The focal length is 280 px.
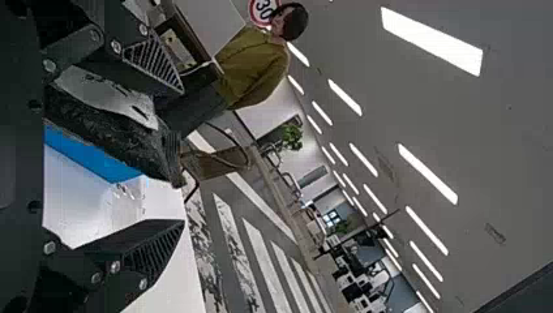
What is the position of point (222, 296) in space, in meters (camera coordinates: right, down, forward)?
(-0.454, 1.099, 2.186)

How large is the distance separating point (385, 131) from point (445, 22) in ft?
8.712

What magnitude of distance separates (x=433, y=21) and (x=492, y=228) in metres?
2.768

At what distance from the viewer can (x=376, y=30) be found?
347.1 cm

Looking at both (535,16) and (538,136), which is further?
(538,136)

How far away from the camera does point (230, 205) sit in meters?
3.775

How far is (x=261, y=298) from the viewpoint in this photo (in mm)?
2879

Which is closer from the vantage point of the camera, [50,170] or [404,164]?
[50,170]

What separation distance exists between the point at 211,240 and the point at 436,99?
9.236 feet

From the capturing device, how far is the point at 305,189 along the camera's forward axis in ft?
22.616

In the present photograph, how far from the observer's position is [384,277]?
7.560 meters

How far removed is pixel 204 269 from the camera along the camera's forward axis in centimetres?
218.4

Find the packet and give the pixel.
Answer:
(111, 133)

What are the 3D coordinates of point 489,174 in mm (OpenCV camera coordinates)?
(2251, 204, 3028)

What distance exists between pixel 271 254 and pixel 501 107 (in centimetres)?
326.0

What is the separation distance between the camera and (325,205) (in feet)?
22.774

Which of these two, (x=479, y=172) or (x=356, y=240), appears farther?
(x=356, y=240)

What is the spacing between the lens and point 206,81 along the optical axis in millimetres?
1449
